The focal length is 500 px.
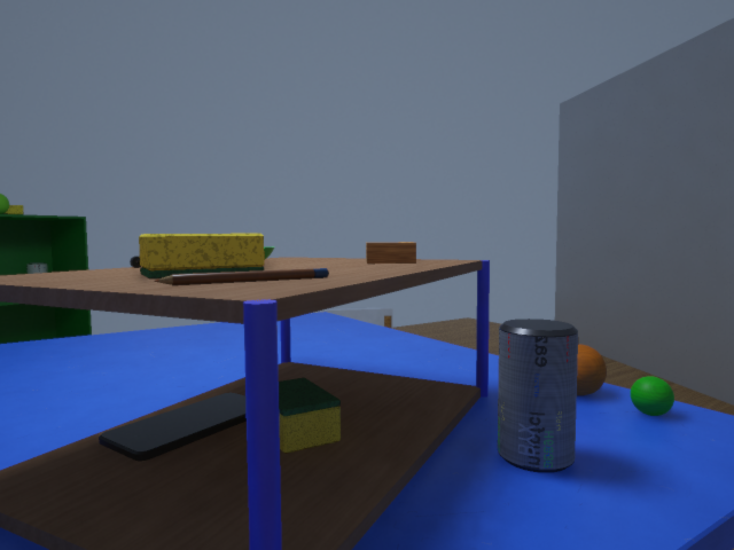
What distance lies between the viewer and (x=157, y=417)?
0.502m

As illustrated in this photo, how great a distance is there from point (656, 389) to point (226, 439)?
1.477ft

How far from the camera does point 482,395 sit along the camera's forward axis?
2.030 feet

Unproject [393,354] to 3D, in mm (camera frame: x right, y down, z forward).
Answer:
(46, 136, 846)

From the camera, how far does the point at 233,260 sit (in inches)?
15.28

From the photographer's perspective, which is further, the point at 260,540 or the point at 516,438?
the point at 516,438

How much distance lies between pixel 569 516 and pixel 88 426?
0.474 metres

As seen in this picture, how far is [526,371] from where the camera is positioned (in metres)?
0.415

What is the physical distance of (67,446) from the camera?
454 mm

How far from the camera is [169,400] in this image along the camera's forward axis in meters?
0.614

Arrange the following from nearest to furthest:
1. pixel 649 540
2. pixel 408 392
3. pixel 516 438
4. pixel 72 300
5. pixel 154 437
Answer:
1. pixel 72 300
2. pixel 649 540
3. pixel 516 438
4. pixel 154 437
5. pixel 408 392

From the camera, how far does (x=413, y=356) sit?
82.9 centimetres

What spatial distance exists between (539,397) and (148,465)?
0.330 m

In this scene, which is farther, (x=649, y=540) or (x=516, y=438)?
(x=516, y=438)

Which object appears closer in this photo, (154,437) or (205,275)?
(205,275)

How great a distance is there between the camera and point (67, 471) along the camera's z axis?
1.327 feet

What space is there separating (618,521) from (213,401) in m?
0.401

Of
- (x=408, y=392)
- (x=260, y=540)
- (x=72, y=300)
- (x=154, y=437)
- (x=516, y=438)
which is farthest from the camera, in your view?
(x=408, y=392)

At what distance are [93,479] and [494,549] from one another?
0.306 m

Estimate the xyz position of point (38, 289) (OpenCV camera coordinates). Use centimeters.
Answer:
(-20.2, 0.9, 30.6)

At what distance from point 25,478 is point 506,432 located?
394mm

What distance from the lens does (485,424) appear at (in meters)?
0.529

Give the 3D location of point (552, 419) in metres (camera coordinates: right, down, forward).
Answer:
(0.154, 0.120, 0.413)
